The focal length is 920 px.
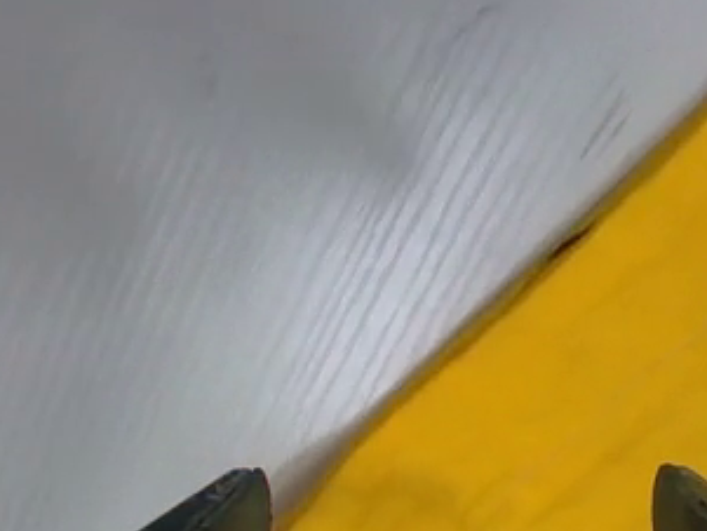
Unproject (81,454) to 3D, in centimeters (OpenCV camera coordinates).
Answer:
(-5.6, 4.0, 19.4)

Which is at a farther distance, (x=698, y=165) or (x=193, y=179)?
(x=698, y=165)

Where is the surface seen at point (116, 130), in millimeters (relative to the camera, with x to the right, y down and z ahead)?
(-40, -23, 167)

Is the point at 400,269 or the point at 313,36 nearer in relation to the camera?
the point at 313,36

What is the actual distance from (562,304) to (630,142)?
1.49 inches

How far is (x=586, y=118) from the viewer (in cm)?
18.5

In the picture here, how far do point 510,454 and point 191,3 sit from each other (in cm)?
12.3

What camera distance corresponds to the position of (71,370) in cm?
18.5

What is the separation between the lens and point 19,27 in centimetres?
15.7

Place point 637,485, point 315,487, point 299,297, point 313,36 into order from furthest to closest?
point 637,485, point 315,487, point 299,297, point 313,36

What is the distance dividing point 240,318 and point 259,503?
53mm

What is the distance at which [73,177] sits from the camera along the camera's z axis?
169mm

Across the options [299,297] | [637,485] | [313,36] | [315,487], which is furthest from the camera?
[637,485]

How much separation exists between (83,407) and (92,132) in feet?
0.187

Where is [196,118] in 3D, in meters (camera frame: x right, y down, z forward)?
(-0.027, -0.025, 0.169)

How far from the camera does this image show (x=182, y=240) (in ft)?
0.585

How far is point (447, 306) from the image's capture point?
198 mm

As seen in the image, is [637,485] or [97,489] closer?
[97,489]

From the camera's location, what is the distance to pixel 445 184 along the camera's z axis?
0.605 feet

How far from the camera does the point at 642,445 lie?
22.7 centimetres

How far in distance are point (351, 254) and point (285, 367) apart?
2.9cm

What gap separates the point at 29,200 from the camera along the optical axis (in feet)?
0.555
